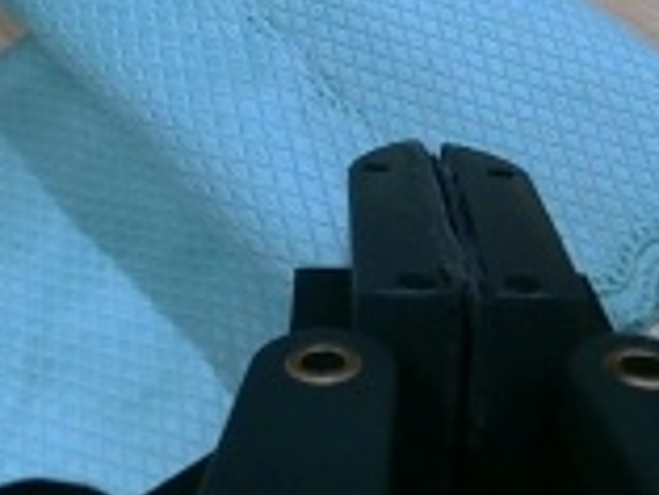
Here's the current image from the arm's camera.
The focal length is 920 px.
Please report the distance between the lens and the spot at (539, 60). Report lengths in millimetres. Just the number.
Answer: 147
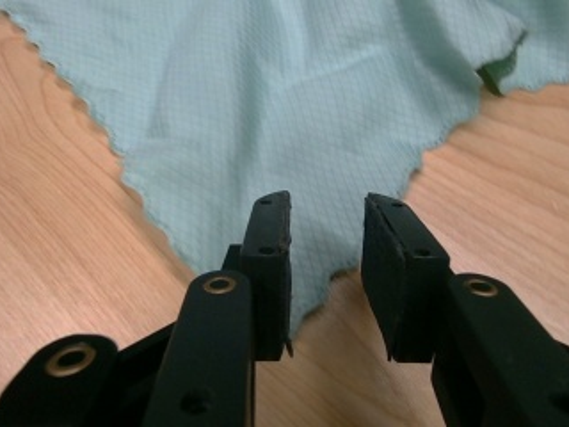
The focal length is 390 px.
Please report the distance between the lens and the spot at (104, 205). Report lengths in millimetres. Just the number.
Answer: 126
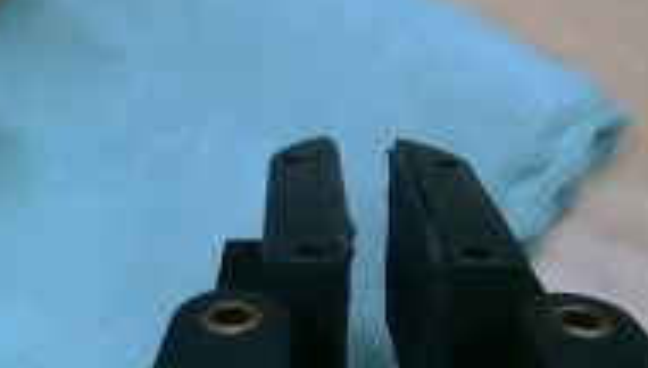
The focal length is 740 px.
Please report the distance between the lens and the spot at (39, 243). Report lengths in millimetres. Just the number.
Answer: 140
